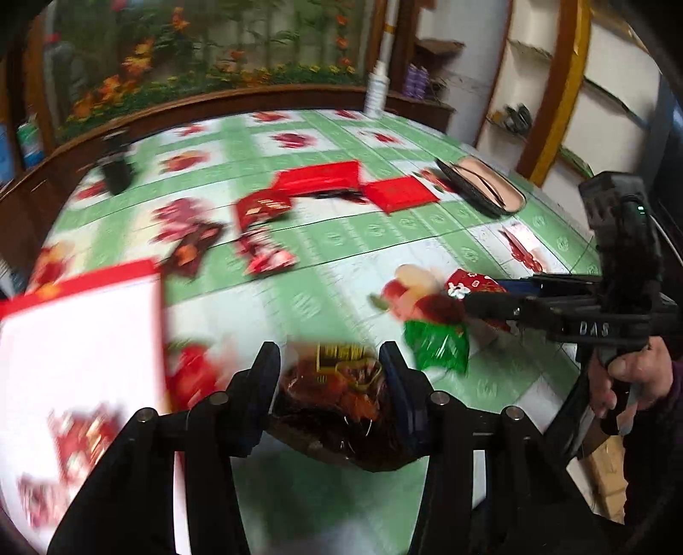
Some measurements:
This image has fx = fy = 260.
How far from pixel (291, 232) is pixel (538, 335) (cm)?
28.5 cm
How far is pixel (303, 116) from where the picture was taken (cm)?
56.7 cm
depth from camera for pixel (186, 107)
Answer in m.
0.887 m
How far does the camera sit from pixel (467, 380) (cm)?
17.5 cm
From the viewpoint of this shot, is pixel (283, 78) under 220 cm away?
Yep
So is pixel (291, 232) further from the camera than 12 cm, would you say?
Yep
